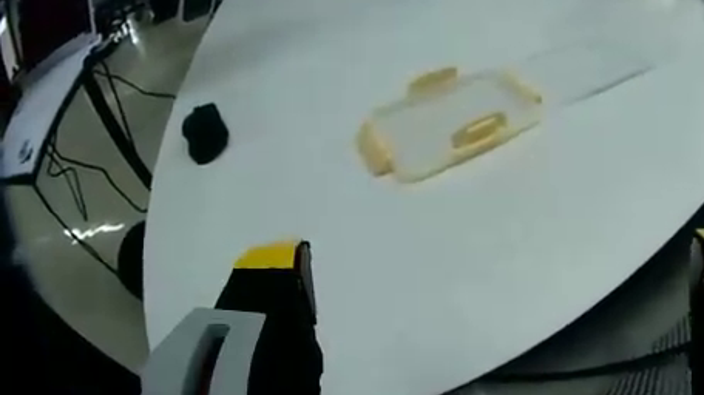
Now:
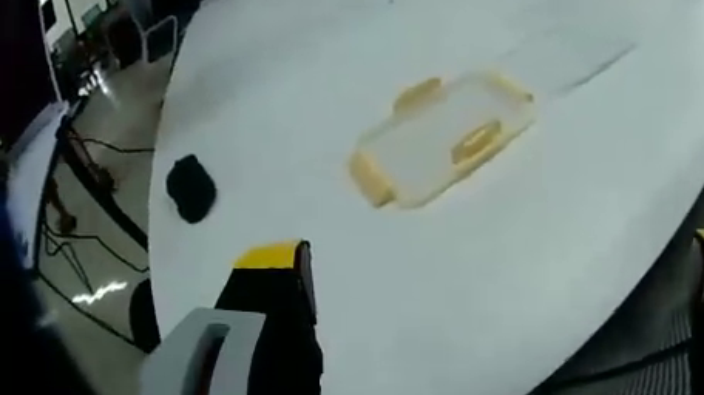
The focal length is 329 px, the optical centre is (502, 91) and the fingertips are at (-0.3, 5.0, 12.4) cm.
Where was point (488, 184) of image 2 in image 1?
[489, 172]
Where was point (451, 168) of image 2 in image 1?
[451, 152]
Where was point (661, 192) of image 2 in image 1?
[655, 205]
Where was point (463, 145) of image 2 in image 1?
[465, 132]
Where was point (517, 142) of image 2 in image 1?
[522, 138]
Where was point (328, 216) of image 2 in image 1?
[330, 183]
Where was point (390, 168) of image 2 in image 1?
[393, 143]
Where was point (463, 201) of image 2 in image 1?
[462, 183]
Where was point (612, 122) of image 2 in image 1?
[618, 134]
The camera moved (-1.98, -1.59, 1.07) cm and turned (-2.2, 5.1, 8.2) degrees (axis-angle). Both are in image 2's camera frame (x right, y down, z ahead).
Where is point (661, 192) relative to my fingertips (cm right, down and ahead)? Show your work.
Match in image 1: (655, 205)
Lens distortion: large, but it has little effect on this depth
Without the rotation = (655, 205) rotated by (2.2, -5.1, -8.2) degrees = (632, 167)
Parallax in x = 632 − 661 = -29 px
Pixels from centre = 632 − 502 = 130 px
Depth = (focal length × move right − pixels from centre × move ahead) ÷ parallax = (329 × (-1.98) − 130 × 1.07) ÷ (-29) = (-651.42 − 139.1) ÷ (-29) = -790.52 ÷ (-29) = 27.3 cm
Right of the camera ≈ 15.0 cm
Down from the camera ≈ 9.5 cm
From the fingertips = (right, down, depth) − fingertips = (15.0, 9.5, 27.3) − (-0.3, 5.0, 12.4) = (15.3, 4.5, 14.9) cm
Between the fingers? no
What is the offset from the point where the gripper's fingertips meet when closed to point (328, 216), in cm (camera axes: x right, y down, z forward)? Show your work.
Match in image 1: (330, 183)
Lens distortion: too large to triangulate
Depth by eye ≈ 25.0 cm
Right of the camera ≈ -15.8 cm
Down from the camera ≈ 11.3 cm
From the fingertips = (right, down, depth) − fingertips = (-15.8, 11.3, 25.0) − (-0.3, 5.0, 12.4) = (-15.5, 6.3, 12.6) cm
Between the fingers? no
